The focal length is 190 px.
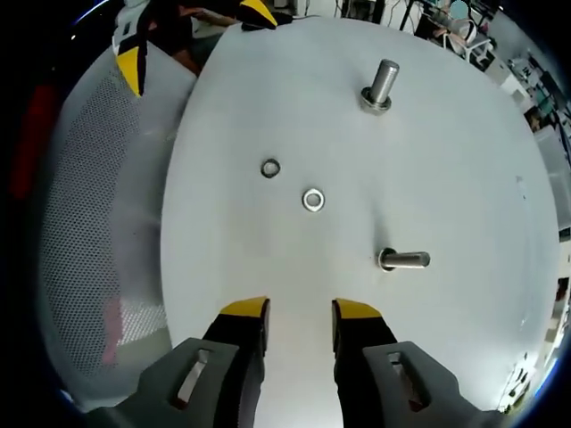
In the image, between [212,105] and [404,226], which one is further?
[212,105]

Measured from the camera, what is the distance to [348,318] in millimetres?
77

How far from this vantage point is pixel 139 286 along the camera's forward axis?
0.546 ft

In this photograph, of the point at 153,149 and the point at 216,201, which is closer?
the point at 216,201

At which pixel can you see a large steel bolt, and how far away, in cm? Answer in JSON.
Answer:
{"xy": [381, 84], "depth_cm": 13.3}

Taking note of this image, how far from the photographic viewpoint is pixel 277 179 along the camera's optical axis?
0.160 metres

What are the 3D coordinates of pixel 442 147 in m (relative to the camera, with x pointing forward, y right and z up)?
(0.163, 0.178, 0.084)

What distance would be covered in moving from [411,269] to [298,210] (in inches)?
4.44

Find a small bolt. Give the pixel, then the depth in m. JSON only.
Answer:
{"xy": [407, 260], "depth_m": 0.102}

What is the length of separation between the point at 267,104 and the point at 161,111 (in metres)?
0.150

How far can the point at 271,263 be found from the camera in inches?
5.74

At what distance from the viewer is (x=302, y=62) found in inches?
7.77

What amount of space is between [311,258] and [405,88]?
0.260m

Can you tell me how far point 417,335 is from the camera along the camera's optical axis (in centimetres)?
12.4

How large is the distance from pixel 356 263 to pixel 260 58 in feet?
0.979

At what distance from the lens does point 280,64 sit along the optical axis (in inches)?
7.80

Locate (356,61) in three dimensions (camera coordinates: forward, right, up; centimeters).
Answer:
(19.7, 9.4, 23.1)

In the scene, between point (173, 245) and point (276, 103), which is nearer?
point (173, 245)

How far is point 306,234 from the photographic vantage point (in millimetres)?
149
